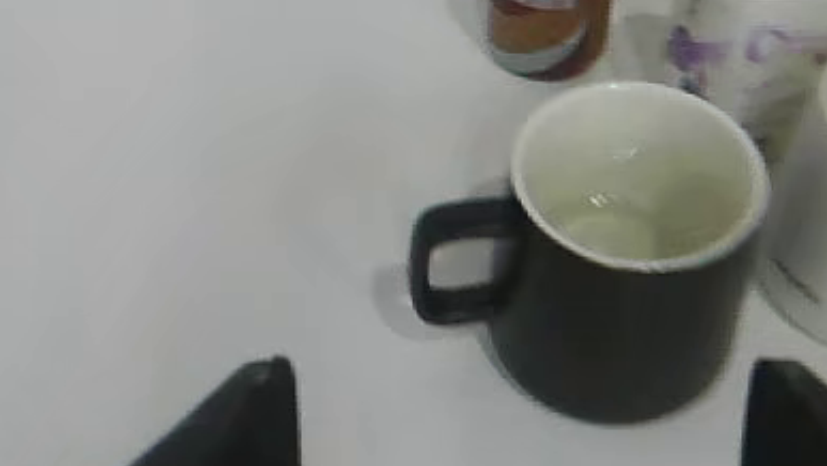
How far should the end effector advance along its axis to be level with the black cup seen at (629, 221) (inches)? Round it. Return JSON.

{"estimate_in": 10}

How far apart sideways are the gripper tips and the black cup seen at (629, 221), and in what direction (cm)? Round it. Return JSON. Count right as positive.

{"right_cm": 5}

